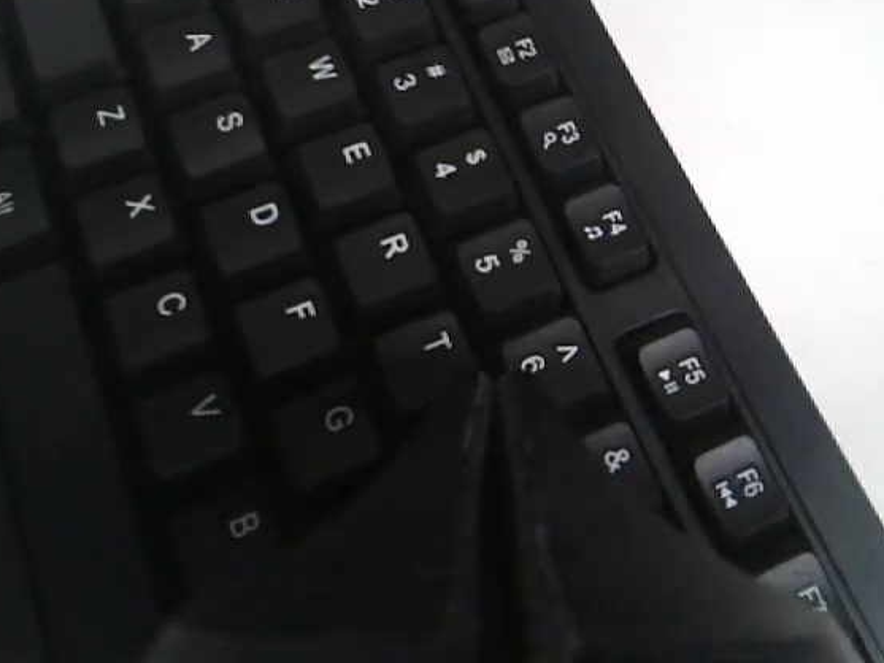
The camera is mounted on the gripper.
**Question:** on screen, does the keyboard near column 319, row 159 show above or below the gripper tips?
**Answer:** The keyboard near column 319, row 159 appears above the gripper tips in the frame.

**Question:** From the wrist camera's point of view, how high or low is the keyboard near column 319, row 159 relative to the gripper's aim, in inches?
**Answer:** In the gripper frame, the keyboard near column 319, row 159's up/down displacement from the approach line is 1.5 inches up.

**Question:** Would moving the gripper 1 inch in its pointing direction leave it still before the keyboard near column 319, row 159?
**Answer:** yep

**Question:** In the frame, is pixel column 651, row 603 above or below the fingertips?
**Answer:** In the frame, pixel column 651, row 603 is below the fingertips.

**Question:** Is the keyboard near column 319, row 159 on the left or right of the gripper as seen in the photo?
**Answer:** Compared with the jaws, the keyboard near column 319, row 159 is off to the left.

